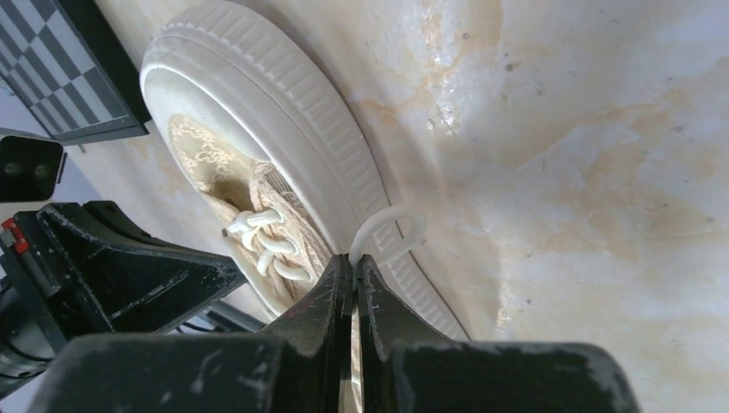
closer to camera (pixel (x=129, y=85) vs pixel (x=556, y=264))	pixel (x=556, y=264)
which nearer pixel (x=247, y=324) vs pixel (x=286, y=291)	pixel (x=286, y=291)
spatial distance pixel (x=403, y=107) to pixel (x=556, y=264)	3 inches
